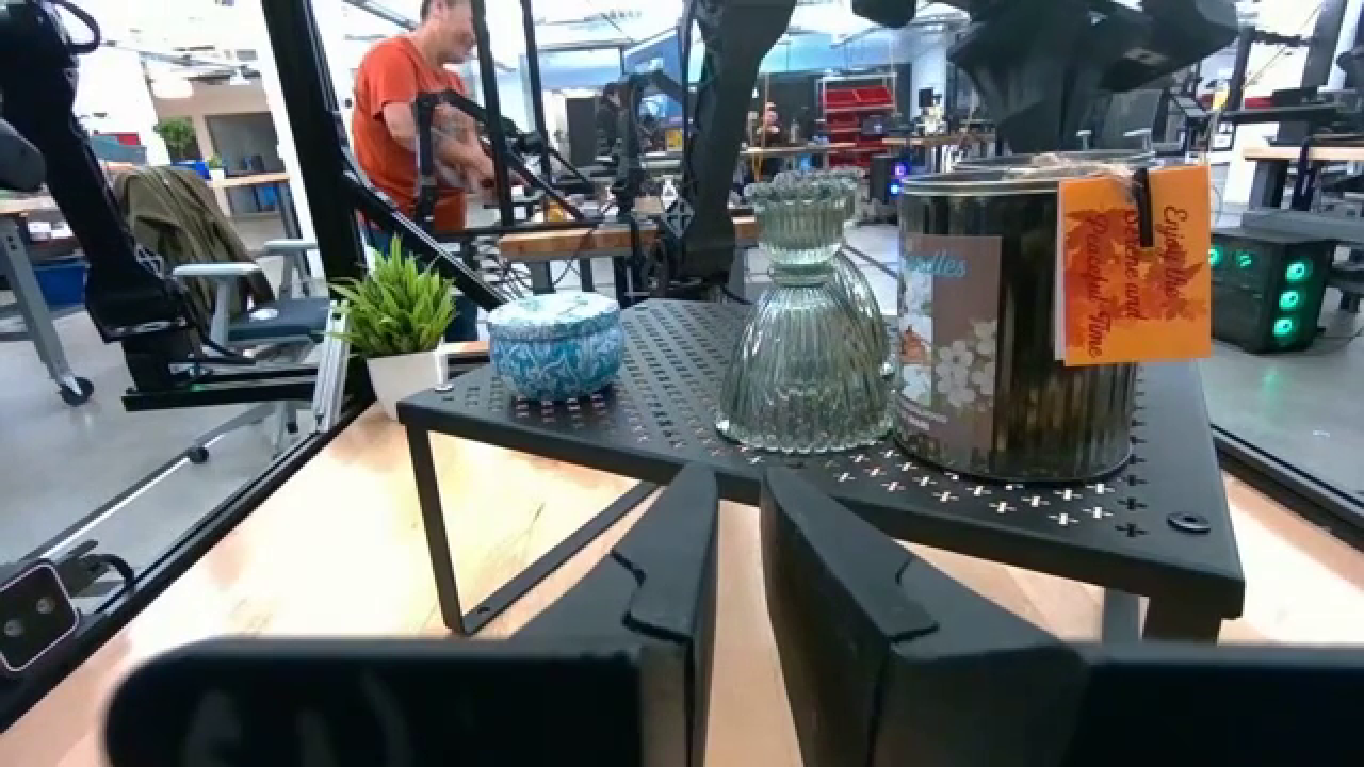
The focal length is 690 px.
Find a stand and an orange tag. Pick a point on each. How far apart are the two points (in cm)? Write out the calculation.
Stand: pixel (855, 461), depth ≈ 23.5 cm
Orange tag: pixel (1128, 269), depth ≈ 18.1 cm
Offset in the image plane ≈ 8.2 cm
Depth offset = 23.5 - 18.1 = 5.4 cm
Straight-line distance = √(offset in the image plane² + depth offset²) = √(8.2² + 5.4²) = 9.8 cm
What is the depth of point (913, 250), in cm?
21.2
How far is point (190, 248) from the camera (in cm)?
252.9
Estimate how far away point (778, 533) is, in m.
0.094
